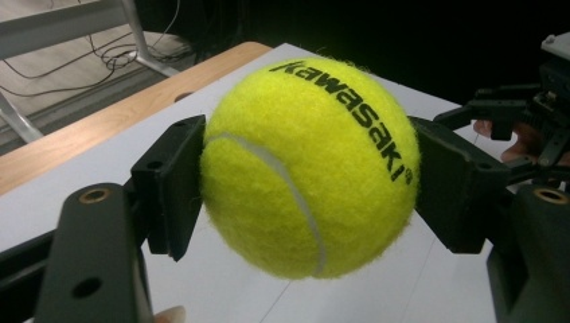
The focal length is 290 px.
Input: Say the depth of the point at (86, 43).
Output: 2.143 m.
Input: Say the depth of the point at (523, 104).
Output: 0.290 m.
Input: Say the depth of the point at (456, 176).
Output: 0.081 m.
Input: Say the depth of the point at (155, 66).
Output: 1.865 m.
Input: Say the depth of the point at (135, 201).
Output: 0.077 m.
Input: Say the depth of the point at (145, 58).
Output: 1.894 m.
